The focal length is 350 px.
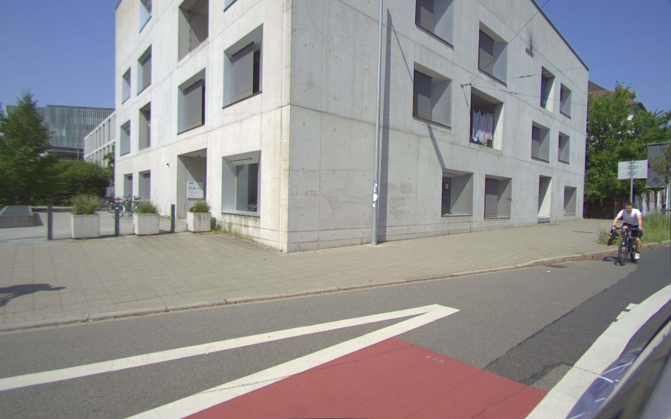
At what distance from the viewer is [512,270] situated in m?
8.52

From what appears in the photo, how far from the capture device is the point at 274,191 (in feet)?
31.9

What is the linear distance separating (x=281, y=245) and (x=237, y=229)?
2.63 metres

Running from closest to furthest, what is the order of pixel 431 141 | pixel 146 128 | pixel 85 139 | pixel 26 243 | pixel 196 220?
pixel 26 243 → pixel 196 220 → pixel 431 141 → pixel 146 128 → pixel 85 139

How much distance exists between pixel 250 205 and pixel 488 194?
1181cm

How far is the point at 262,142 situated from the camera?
404 inches

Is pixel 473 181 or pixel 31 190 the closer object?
pixel 473 181

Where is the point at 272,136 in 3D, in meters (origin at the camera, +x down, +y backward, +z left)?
(-1.89, -9.81, 1.66)

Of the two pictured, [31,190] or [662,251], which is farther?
[31,190]

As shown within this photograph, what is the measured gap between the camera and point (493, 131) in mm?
18360

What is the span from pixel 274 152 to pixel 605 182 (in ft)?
105

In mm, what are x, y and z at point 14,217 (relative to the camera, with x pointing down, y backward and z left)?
(411, -12497, 11404)

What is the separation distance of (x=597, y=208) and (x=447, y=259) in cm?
3179

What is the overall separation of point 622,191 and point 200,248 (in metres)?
36.4

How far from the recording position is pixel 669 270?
27.7 feet

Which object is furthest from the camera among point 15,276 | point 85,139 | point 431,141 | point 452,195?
point 85,139

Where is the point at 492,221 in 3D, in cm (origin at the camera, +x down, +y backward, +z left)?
(77, -1736, -811)

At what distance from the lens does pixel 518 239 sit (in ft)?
44.0

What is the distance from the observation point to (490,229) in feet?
56.2

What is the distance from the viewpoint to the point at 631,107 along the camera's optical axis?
3200 centimetres

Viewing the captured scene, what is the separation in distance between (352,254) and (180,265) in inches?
168

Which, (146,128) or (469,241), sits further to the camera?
(146,128)

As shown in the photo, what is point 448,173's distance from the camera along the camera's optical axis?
15251 mm
